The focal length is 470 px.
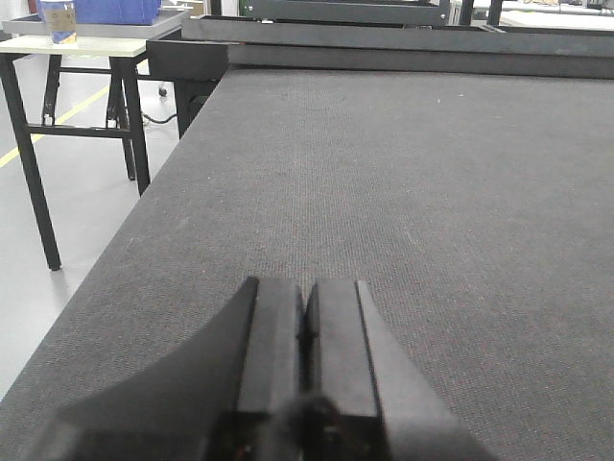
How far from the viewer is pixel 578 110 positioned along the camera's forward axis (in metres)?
0.757

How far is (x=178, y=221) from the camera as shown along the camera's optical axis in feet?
1.341

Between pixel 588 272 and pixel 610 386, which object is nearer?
pixel 610 386

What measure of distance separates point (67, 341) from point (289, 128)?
43.4 cm

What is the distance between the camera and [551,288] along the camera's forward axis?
334 millimetres

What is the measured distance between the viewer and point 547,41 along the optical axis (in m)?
0.976

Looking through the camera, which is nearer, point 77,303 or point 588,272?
point 77,303

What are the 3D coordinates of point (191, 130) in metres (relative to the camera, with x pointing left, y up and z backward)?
(0.141, 0.107, -0.641)

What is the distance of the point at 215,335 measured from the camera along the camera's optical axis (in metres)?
0.091

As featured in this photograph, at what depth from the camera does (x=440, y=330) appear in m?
0.291

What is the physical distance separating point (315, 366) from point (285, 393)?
1.1 cm

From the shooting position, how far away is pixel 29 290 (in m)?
1.734

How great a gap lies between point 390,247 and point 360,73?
2.175 feet

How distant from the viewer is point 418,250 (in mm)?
375

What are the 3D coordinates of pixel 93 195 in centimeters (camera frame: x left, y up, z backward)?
(101.5, 6.9, -238.7)

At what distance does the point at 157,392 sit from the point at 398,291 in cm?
27.2

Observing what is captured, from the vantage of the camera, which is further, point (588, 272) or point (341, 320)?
point (588, 272)

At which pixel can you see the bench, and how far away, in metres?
(432, 192), 0.471 metres
